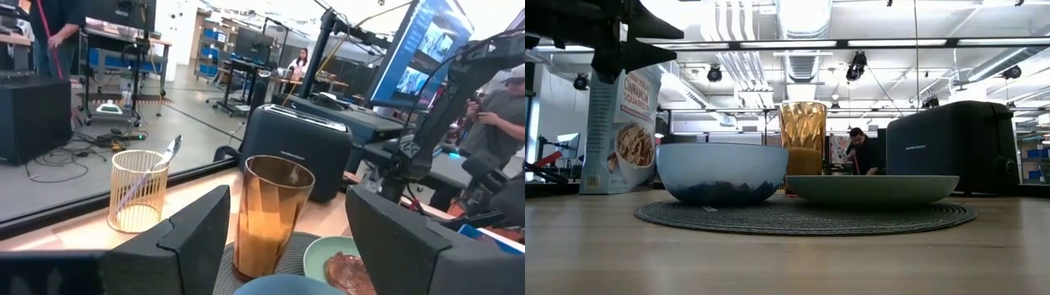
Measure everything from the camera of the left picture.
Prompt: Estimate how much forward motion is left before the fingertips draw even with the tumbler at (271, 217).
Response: 6.7 inches

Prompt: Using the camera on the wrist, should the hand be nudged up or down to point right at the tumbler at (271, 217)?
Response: Down

